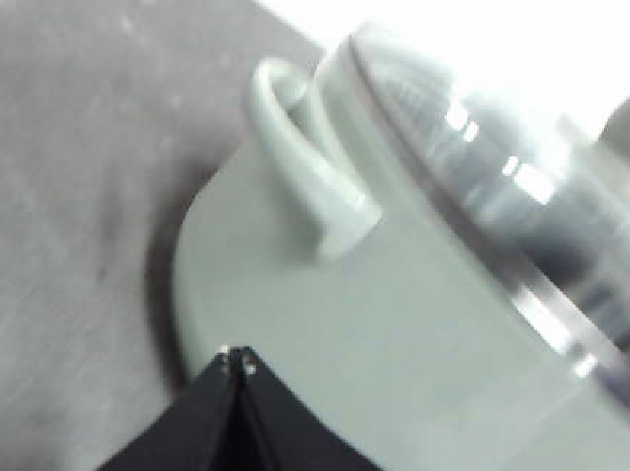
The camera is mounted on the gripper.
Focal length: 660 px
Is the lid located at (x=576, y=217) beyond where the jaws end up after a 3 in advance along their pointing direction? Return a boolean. True
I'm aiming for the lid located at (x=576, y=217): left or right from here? right
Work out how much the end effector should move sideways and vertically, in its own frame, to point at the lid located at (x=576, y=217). Right by 5.9 in, down by 0.9 in
